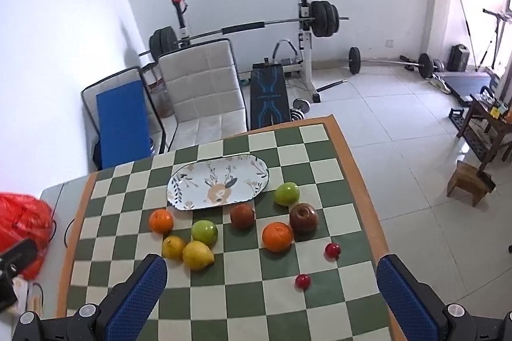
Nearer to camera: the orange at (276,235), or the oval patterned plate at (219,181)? The orange
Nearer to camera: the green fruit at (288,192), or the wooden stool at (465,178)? The green fruit
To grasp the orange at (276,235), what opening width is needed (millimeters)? 63 millimeters
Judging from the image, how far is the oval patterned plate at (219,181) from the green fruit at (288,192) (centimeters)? 19.5 centimeters
